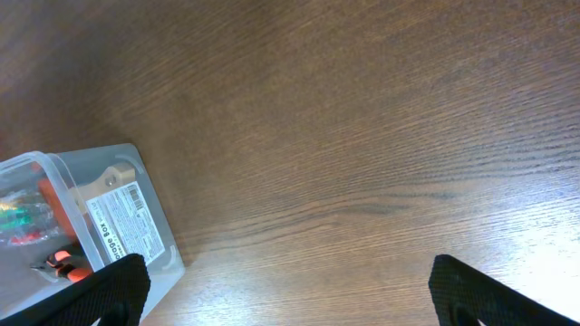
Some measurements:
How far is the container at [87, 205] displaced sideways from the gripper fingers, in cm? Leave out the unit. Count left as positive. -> +17.0
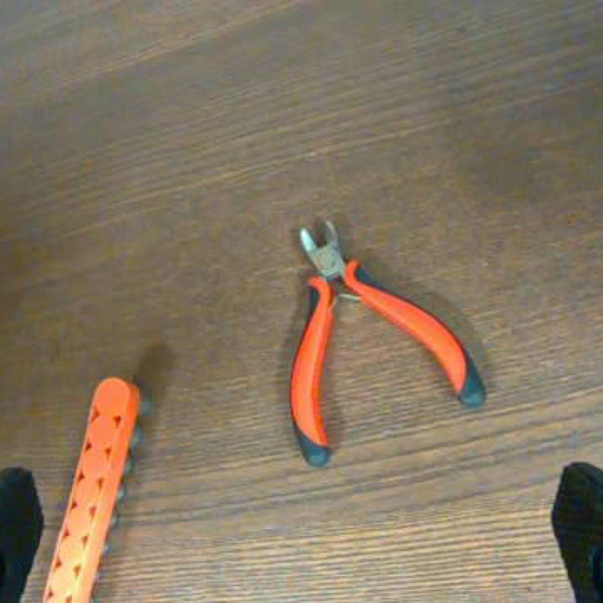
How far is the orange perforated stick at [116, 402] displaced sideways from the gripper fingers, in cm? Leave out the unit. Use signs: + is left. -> +8.5
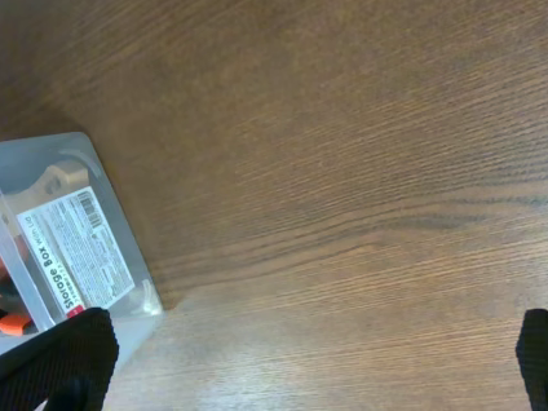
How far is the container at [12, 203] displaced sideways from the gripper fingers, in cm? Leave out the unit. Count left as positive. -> +17.6
